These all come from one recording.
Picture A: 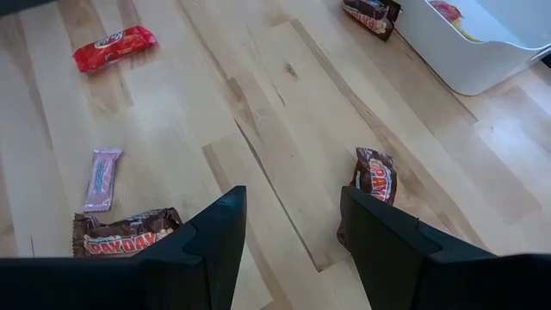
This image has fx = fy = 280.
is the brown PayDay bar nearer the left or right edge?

left

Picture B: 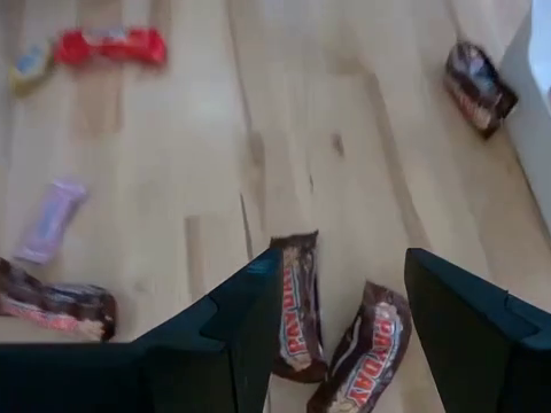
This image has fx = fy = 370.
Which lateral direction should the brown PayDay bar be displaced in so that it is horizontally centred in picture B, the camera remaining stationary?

left

